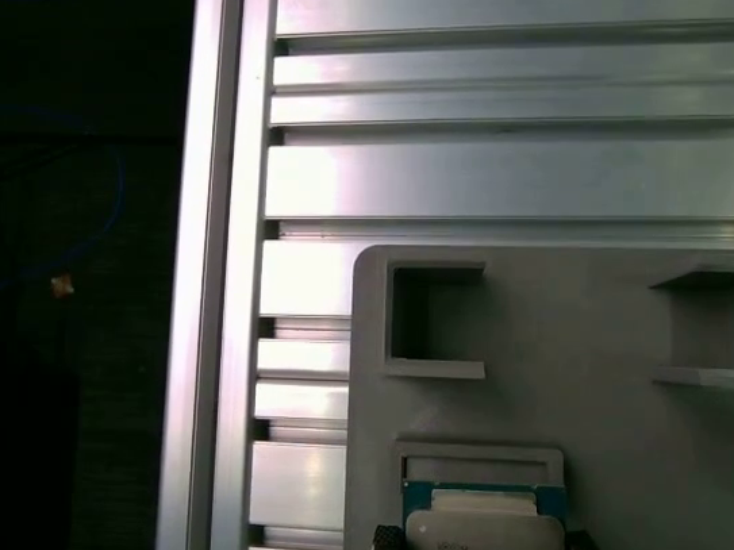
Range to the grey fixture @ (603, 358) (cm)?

19.2 cm.

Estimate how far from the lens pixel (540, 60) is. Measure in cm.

20.8 cm.

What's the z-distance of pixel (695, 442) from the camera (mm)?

188 mm.

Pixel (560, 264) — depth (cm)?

19.6 cm.

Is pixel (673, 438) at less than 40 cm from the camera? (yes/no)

Yes.

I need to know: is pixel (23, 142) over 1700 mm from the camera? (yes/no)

No.

